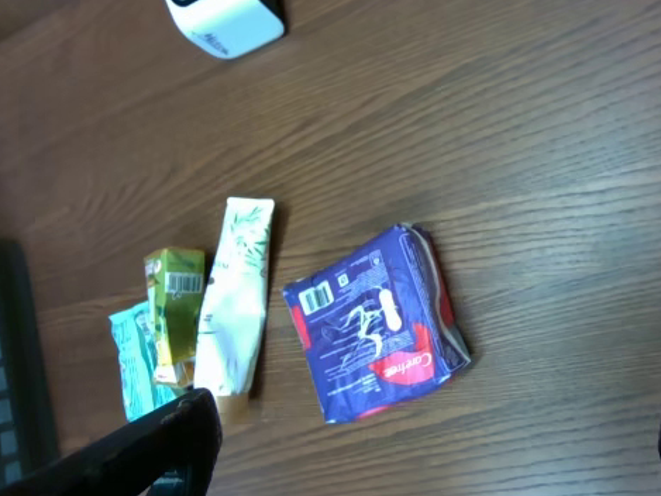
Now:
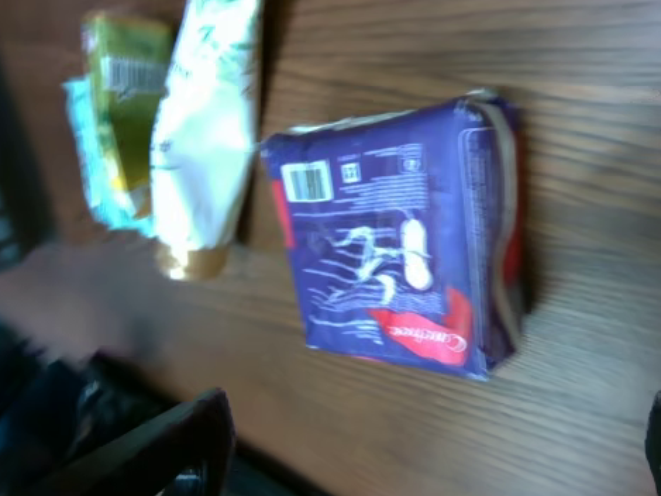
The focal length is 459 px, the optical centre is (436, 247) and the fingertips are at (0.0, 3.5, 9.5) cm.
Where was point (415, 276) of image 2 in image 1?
[393, 322]
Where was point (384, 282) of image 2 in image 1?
[374, 339]
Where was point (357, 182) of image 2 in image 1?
[348, 283]
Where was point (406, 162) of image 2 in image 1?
[374, 261]
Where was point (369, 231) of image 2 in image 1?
[361, 307]
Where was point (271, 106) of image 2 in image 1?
[276, 280]
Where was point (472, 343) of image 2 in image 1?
[435, 353]
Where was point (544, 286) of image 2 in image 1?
[472, 330]
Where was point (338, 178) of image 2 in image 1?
[336, 286]
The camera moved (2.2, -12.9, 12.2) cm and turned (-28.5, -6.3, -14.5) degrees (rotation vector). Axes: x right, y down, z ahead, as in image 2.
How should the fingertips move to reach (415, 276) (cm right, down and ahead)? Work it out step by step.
Same point in image 1: (393, 322)
Lens distortion: small
Without the rotation = (393, 322) rotated by (28.5, 6.3, 14.5) degrees = (455, 82)
Disparity in y = 82 − 276 = -194 px
Pixels from centre = 82 − 247 = -165 px
Depth = (focal length × move down − pixels from centre × move ahead) ÷ disparity = (459 × (-12.9) − (-165) × 12.2) ÷ (-194) = (-5921.1 − (-2013)) ÷ (-194) = -3908.1 ÷ (-194) = 20.1 cm
Right of the camera = (x − centre x) × depth ÷ focal length = (415 − 436) × 20.1 ÷ 459 = -0.9 cm
Down from the camera = (y − centre y) × depth ÷ focal length = (276 − 247) × 20.1 ÷ 459 = 1.3 cm
Offset = (right, down, depth) − fingertips = (-0.9, 1.3, 20.1) − (0.0, 3.5, 9.5) = (-0.9, -2.2, 10.6) cm
Is that point where the fingertips would close? no
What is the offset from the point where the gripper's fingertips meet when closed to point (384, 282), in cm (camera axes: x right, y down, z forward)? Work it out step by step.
Same point in image 1: (374, 339)
Lens distortion: small
Without the rotation = (374, 339) rotated by (28.5, 6.3, 14.5) degrees = (433, 95)
Disparity in y = 95 − 282 = -187 px
Pixels from centre = 95 − 247 = -152 px
Depth = (focal length × move down − pixels from centre × move ahead) ÷ disparity = (459 × (-12.9) − (-152) × 12.2) ÷ (-187) = (-5921.1 − (-1854.4)) ÷ (-187) = -4066.7 ÷ (-187) = 21.7 cm
Right of the camera = (x − centre x) × depth ÷ focal length = (384 − 436) × 21.7 ÷ 459 = -2.5 cm
Down from the camera = (y − centre y) × depth ÷ focal length = (282 − 247) × 21.7 ÷ 459 = 1.7 cm
Offset = (right, down, depth) − fingertips = (-2.5, 1.7, 21.7) − (0.0, 3.5, 9.5) = (-2.5, -1.8, 12.2) cm
Is that point where the fingertips would close? no
